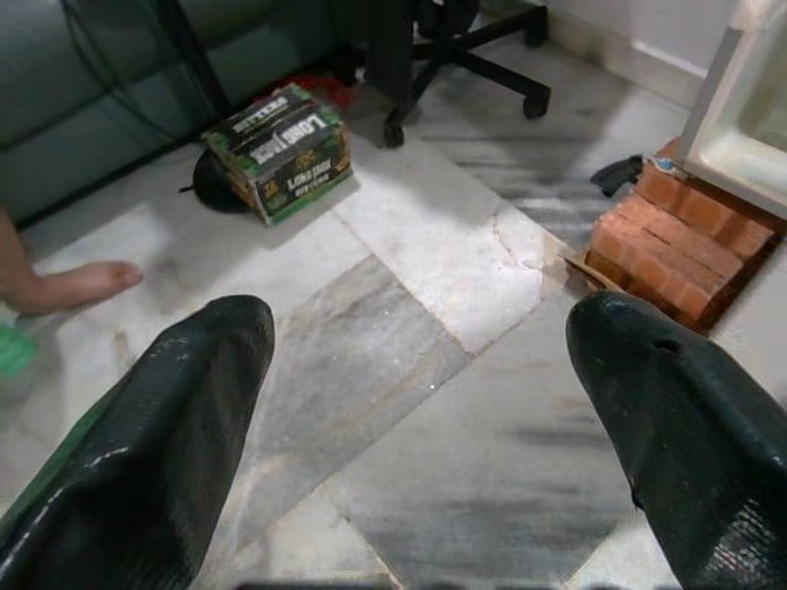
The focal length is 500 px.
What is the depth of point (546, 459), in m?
0.744
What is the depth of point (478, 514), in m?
0.716
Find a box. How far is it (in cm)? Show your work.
Location: (283, 151)
Endpoints: (252, 103), (312, 200)
Size in pixels = √((312 − 252)² + (200 − 103)²) = 114 px
Real size ≈ 23.3 cm
Depth = focal length × real size / size in pixels = 500 × 23.3 / 114 = 102.2 cm
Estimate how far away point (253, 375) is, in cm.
9.0
